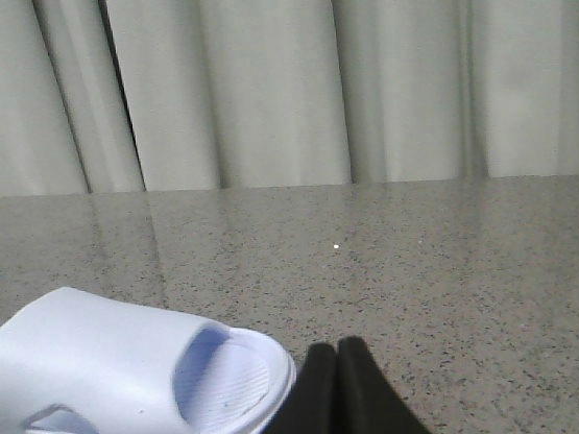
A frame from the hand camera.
In order to align with the slipper at (x=126, y=396), should the arm translate left or right? left
find the forward offset of the slipper at (x=126, y=396) from the fingertips along the tool axis
Use cm. Leave out the unit. 7.4
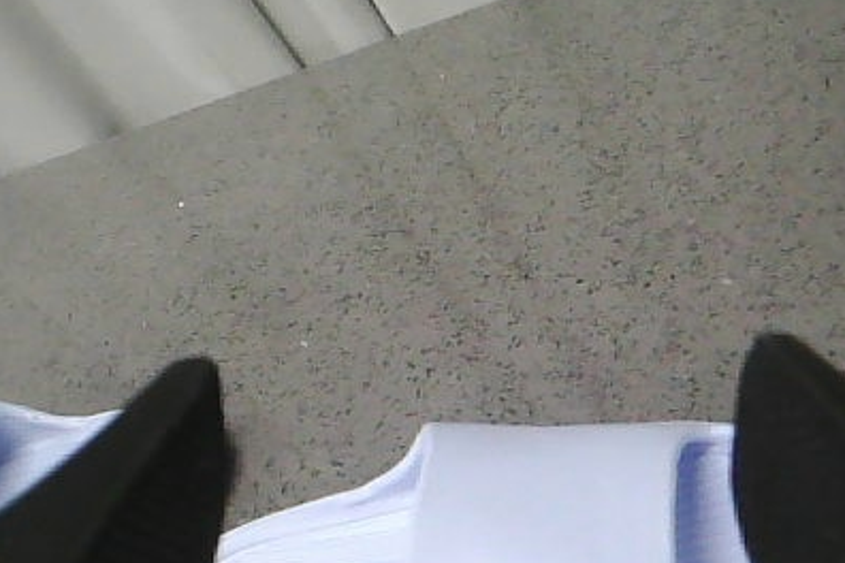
In order to align with the slipper at (x=581, y=549), should the arm translate left or right? right
find the forward offset of the slipper at (x=581, y=549) from the fingertips along the tool axis
Use cm. Leave out the unit. 12.8
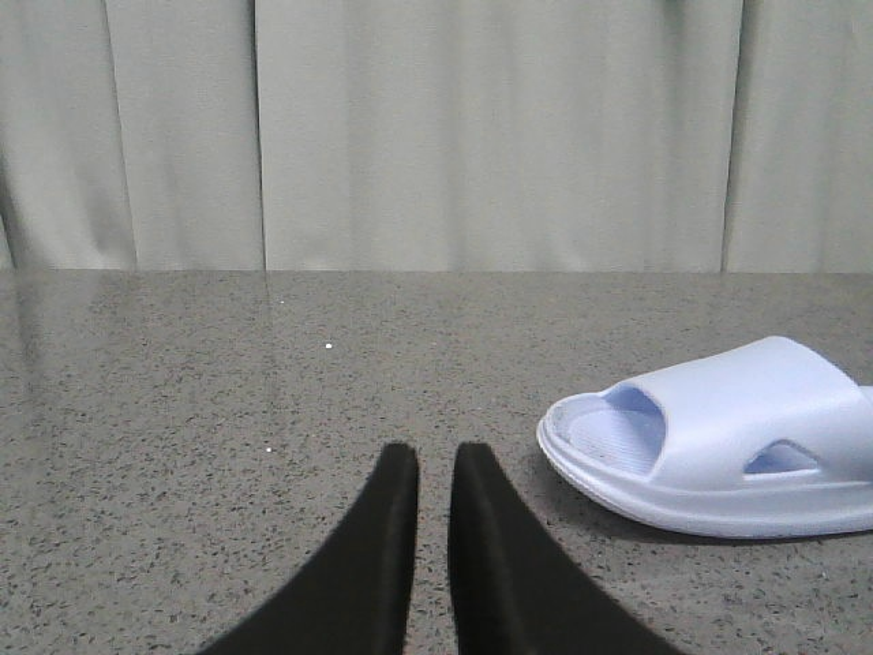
In order to align with the slipper at (x=744, y=442), should the arm translate left or right? right
find the forward offset of the slipper at (x=744, y=442) from the fingertips along the tool axis
Use cm. Leave out the unit. 13.0
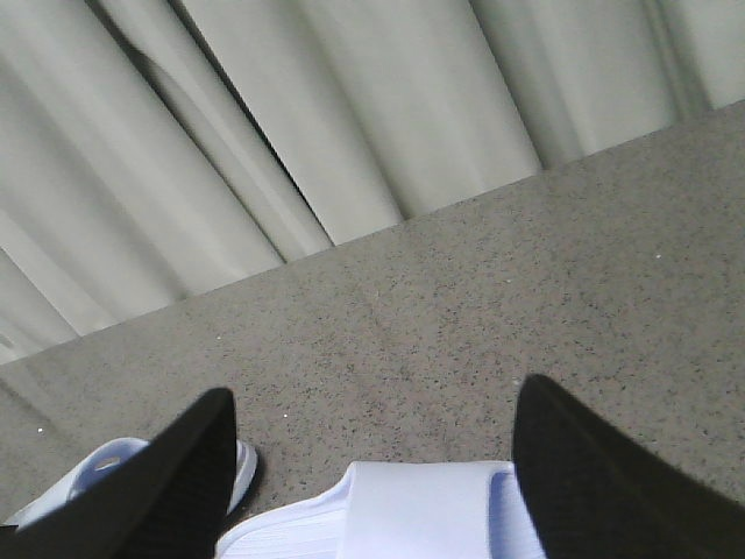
In order to align with the slipper at (x=412, y=511), should the arm translate left or right? right
find the forward offset of the slipper at (x=412, y=511) from the fingertips along the tool axis
Use cm. Leave out the unit. 13.3
